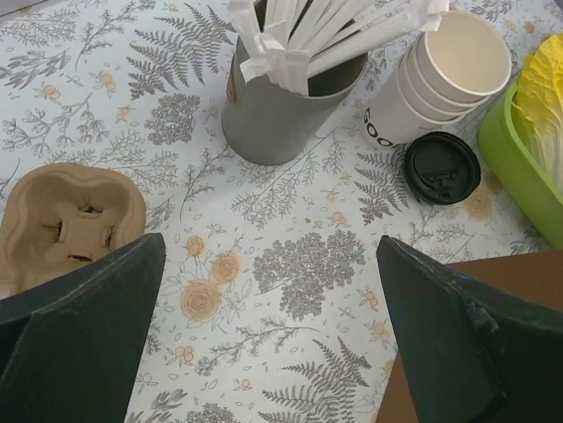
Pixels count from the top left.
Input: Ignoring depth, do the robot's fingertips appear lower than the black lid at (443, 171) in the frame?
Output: yes
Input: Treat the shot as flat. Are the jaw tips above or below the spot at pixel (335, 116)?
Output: below
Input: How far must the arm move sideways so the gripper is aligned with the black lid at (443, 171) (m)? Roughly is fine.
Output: right 0.21 meters
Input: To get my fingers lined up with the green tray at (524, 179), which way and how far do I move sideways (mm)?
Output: right 299 millimeters
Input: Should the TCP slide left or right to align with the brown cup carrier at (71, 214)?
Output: left
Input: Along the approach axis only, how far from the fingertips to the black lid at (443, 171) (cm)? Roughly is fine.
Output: 25 centimeters
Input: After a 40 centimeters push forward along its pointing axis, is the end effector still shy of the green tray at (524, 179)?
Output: no
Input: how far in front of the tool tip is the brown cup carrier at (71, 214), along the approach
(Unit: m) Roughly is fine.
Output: 0.13 meters
